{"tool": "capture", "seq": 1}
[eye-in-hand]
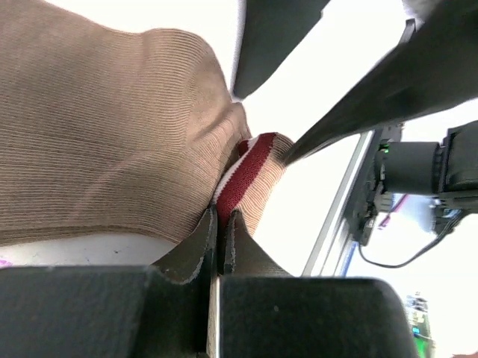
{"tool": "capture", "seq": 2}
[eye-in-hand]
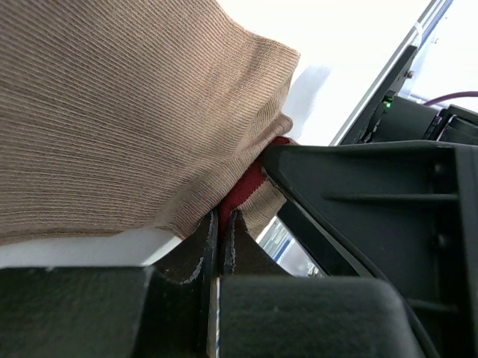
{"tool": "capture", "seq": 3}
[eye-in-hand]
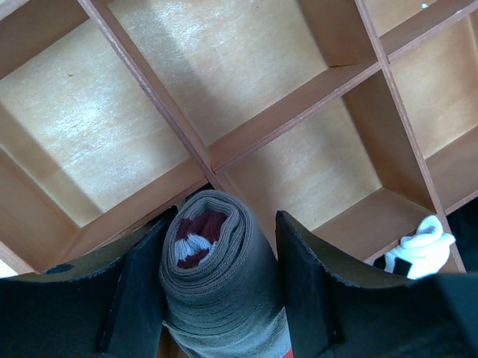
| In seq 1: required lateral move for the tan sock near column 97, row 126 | Left |
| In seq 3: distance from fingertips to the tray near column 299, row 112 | 6.2 centimeters |
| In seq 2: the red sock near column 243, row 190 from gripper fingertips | 1.7 centimeters |
